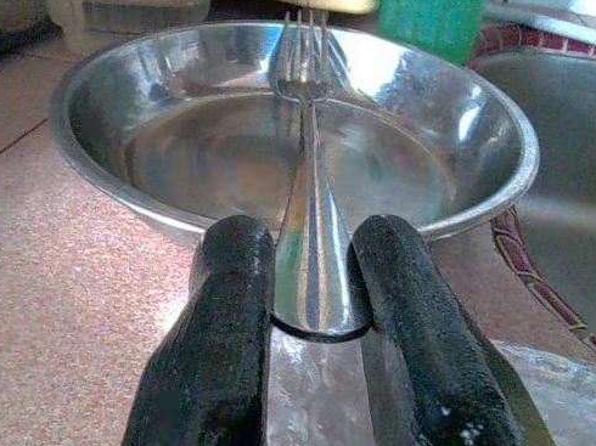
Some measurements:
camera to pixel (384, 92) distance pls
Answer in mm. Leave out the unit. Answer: 216
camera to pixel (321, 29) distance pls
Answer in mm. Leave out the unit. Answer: 222
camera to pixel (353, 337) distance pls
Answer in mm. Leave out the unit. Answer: 89
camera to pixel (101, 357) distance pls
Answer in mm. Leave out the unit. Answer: 121
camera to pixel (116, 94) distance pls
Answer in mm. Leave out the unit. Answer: 181
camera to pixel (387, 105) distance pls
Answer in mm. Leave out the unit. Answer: 215
